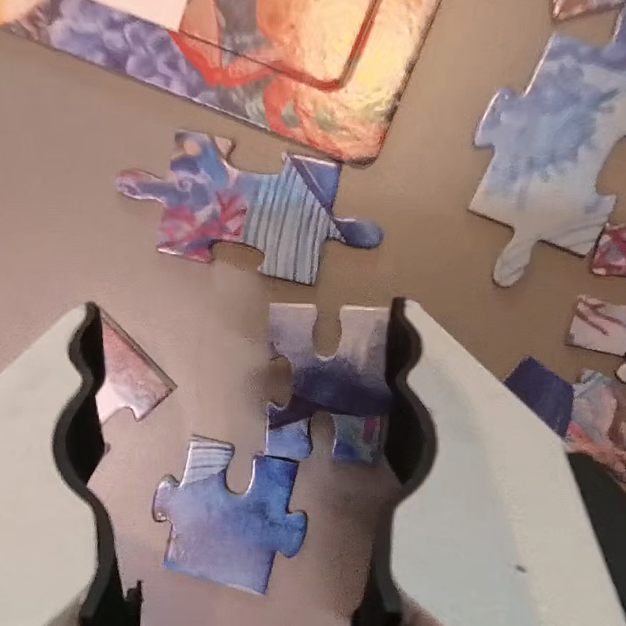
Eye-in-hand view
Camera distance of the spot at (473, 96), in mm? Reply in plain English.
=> Estimated at 179 mm.
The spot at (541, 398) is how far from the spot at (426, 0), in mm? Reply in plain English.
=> Around 110 mm, point to point.
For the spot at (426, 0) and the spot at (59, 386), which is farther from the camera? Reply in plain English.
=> That's the spot at (426, 0).
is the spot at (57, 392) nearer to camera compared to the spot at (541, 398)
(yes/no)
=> Yes
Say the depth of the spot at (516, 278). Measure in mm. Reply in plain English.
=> Depth: 183 mm.
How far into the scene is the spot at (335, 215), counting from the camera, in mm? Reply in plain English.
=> The spot at (335, 215) sits about 182 mm away.
